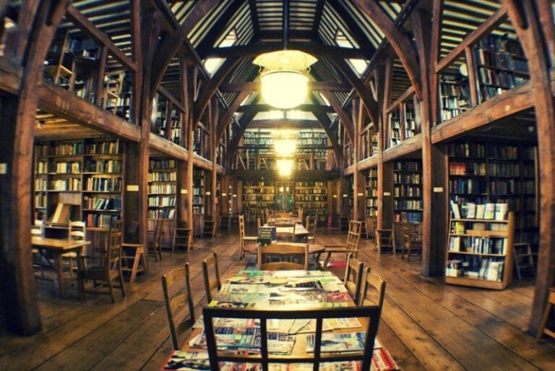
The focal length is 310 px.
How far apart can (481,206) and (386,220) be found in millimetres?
3312

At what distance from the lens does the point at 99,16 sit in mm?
5855

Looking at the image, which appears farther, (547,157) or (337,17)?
(337,17)

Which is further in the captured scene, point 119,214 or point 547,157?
point 119,214

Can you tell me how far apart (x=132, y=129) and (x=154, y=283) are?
2410mm

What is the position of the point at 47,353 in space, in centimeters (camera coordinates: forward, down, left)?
(255, 136, 187)

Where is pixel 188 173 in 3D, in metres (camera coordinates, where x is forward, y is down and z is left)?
(7.89, -0.29, 2.23)

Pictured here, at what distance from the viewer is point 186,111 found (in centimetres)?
758

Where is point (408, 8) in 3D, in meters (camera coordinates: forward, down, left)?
(5.30, -2.99, -2.21)

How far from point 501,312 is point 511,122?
2.70 meters

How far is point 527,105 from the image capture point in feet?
9.93

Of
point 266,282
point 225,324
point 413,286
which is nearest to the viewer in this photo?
point 225,324

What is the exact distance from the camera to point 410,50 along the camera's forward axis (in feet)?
17.7

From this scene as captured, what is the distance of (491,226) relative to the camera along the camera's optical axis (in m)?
4.62

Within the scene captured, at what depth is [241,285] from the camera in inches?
84.0

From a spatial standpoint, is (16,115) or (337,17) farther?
(337,17)

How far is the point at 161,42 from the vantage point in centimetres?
742

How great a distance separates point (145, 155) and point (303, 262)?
3183 millimetres

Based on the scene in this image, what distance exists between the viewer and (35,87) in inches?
114

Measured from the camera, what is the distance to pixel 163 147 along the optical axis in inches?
249

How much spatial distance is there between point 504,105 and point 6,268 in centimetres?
515

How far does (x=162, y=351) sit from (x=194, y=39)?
23.8 ft

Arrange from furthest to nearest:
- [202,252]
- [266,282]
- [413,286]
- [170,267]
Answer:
[202,252], [170,267], [413,286], [266,282]
